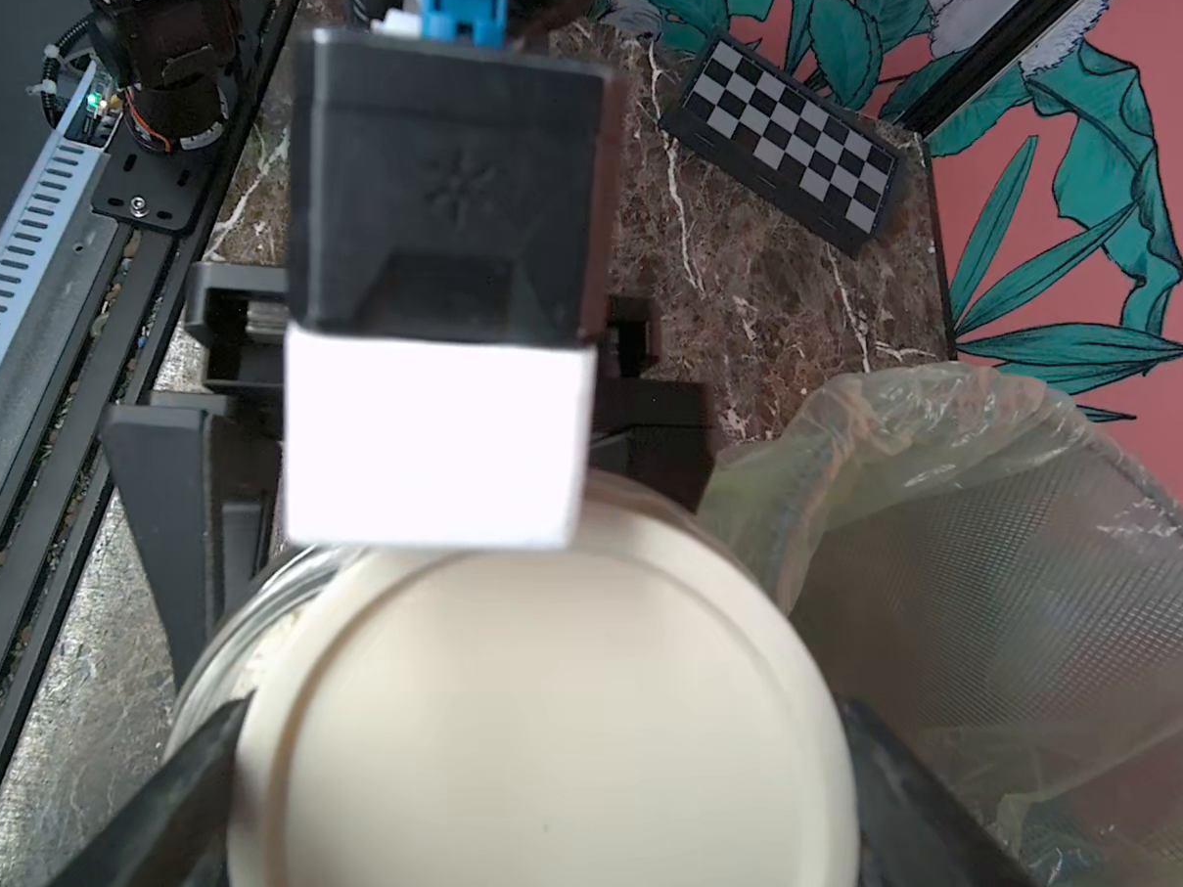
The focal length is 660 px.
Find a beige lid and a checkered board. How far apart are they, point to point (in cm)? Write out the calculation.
Beige lid: at (544, 736), depth ≈ 8.1 cm
Checkered board: at (752, 121), depth ≈ 66.9 cm
Offset in the image plane ≈ 34.7 cm
Depth offset = 66.9 - 8.1 = 58.8 cm
Straight-line distance = sqrt(offset in the image plane^2 + depth offset^2) = sqrt(34.7^2 + 58.8^2) = 68.3 cm
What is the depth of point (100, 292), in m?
0.483
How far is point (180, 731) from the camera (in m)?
0.098
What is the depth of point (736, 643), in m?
0.081
